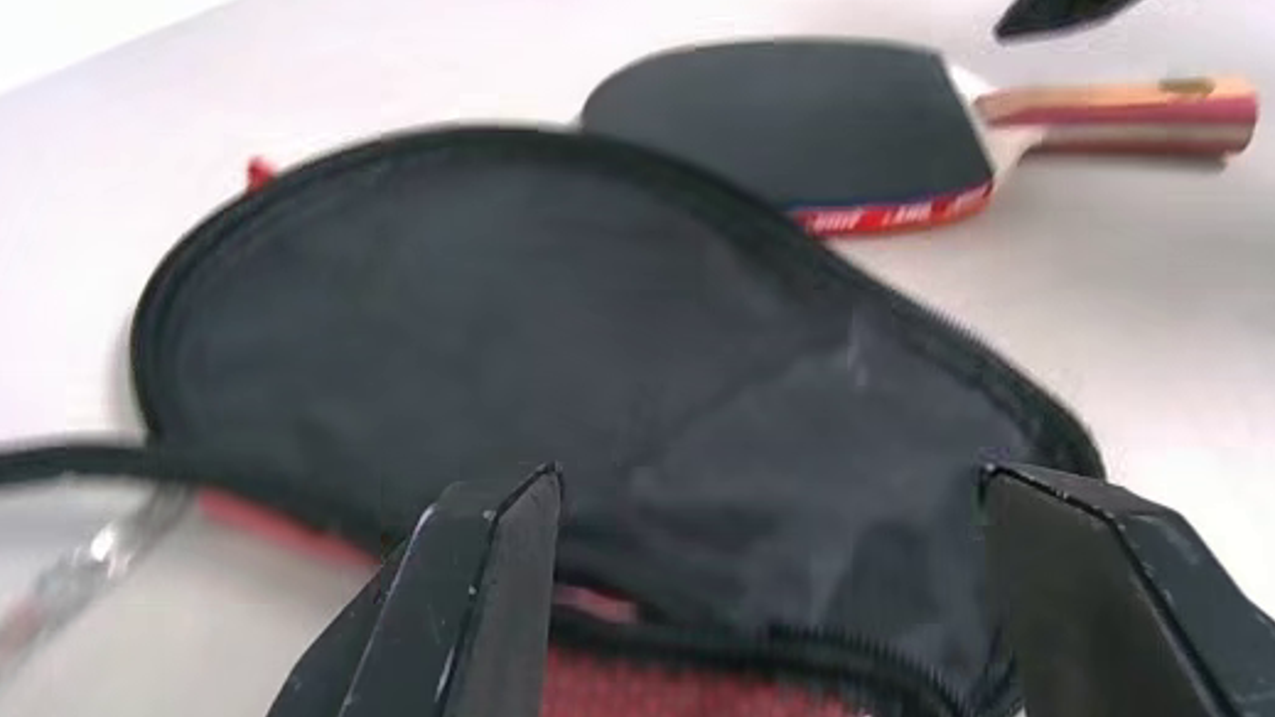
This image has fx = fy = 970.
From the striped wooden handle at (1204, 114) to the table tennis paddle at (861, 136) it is 12.6 cm.
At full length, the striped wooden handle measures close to 9.7 cm.
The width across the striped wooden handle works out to 2.5 cm.
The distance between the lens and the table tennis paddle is 36.4 cm.
